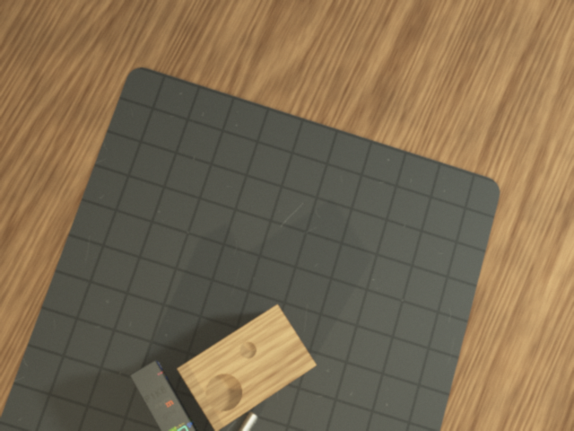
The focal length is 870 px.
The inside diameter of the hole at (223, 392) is 36 millimeters.
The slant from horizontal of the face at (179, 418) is 0°.
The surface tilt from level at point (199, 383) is 0°.
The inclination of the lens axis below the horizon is 77°.
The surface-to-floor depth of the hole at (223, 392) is 12 millimeters.
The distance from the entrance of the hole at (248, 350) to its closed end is 4 millimeters.
